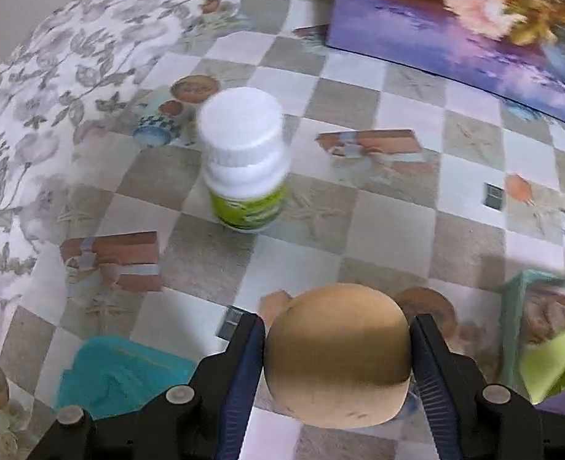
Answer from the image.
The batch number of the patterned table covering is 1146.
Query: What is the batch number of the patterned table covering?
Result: Its batch number is 1146.
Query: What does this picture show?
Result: A dark two-fingered gripper is around a rounded tan object above a checkered, patterned surface, with a white-capped bottle, a teal item and other things nearby.
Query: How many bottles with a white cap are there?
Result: There is one.
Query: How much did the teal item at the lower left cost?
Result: Can't tell from the photo.
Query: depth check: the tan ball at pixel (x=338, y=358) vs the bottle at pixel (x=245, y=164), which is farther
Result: bottle
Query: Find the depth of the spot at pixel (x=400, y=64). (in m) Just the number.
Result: 0.375
